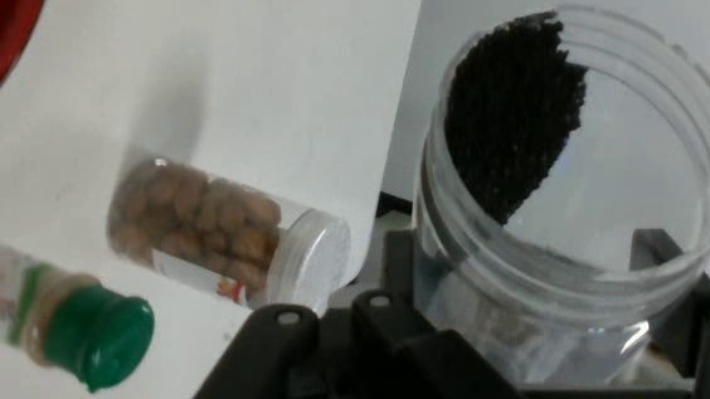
Is the statement that the green cap at <98, 335> outsizes the jar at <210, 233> in real life untrue?
yes

From the camera's view, which side of the jar should I push, left or right, to slide it away from the small green-capped spice bottle at <73, 325>?
left

Were this image turned on its side clockwise, would the jar be shown below or above the small green-capped spice bottle at <73, 325>?
below

After a quarter turn clockwise of the image, which of the jar or the green cap at <98, 335> lies closer to the right edge?
the jar

